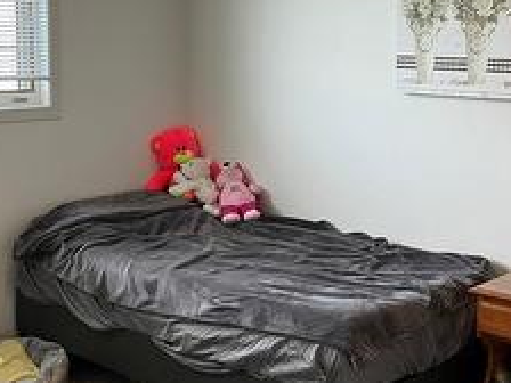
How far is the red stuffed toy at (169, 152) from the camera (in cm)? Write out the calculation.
Opposite edges: (196, 130), (145, 186)
Physical span ≈ 38.2 cm
Apparent span = √((196 - 145)² + (186 - 130)²) = 76 px
Focal length ≈ 890 px
Depth = focal length × physical span / apparent span = 890 × 38.2 / 76 = 447.3 cm
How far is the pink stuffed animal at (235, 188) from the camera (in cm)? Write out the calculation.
Opposite edges: (235, 161), (235, 222)
Physical span ≈ 29.6 cm
Apparent span = 222 - 161 = 61 px
Depth = focal length × physical span / apparent span = 890 × 29.6 / 61 = 431.9 cm
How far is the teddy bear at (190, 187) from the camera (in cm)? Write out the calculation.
Opposite edges: (177, 155), (216, 215)
Physical span ≈ 35.8 cm
Apparent span = √((216 - 177)² + (215 - 155)²) = 72 px
Depth = focal length × physical span / apparent span = 890 × 35.8 / 72 = 442.5 cm
